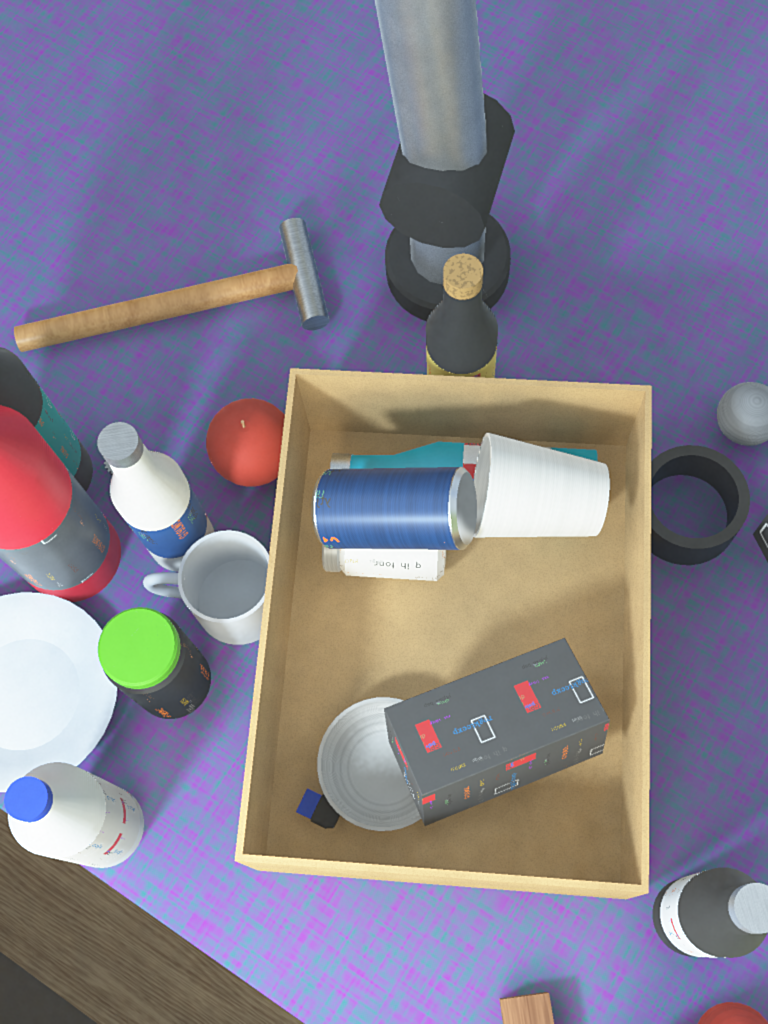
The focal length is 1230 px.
<question>What's the range from the camera to the can @ (395, 508)? Reply in plain English.</question>
<answer>963mm or so.</answer>
<question>Depth of the bowl @ (365, 769) from the viewer? Reply in plain English.</question>
<answer>Its depth is about 1032mm.</answer>
<question>From where this photo was taken, how far away is the plug @ (318, 809)? Reply in plain English.</question>
<answer>1014mm or so.</answer>
